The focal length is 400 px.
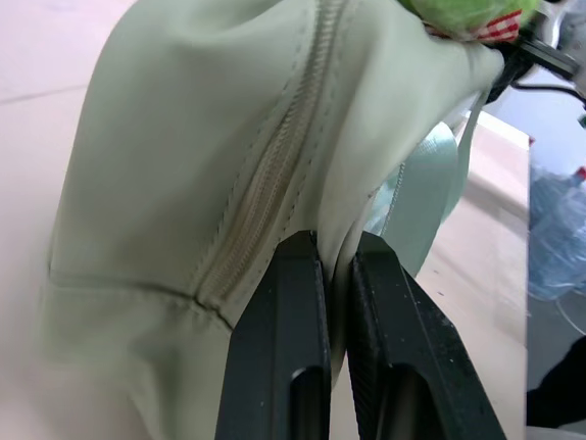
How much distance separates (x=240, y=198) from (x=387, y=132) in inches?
1.57

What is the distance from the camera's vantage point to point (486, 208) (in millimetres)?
438

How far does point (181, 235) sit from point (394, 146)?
0.059m

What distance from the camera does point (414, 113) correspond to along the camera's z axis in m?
0.085

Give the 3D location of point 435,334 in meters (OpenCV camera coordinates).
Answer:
(0.022, 0.018, 0.063)

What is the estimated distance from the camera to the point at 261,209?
0.327ft

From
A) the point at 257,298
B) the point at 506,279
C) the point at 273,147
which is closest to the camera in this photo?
the point at 257,298

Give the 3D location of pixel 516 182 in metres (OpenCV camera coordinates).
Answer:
(0.297, -0.051, 0.534)

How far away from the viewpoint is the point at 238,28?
0.090 m

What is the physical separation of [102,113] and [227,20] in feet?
0.124

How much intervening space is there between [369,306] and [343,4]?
6.7cm

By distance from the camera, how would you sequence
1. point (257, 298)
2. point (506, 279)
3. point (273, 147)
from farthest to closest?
point (506, 279), point (273, 147), point (257, 298)

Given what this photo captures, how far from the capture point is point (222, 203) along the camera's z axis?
104 mm

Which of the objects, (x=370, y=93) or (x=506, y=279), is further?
(x=506, y=279)

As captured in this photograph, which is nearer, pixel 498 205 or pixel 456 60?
pixel 456 60

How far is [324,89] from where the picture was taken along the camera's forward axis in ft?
0.293

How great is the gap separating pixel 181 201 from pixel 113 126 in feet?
0.080

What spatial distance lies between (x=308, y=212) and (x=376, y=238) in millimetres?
18

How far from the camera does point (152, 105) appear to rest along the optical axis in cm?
9.6

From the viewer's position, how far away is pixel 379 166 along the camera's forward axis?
0.078m

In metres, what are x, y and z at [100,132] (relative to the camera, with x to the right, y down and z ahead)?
(-0.048, -0.022, 0.099)

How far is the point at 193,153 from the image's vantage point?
9.9cm
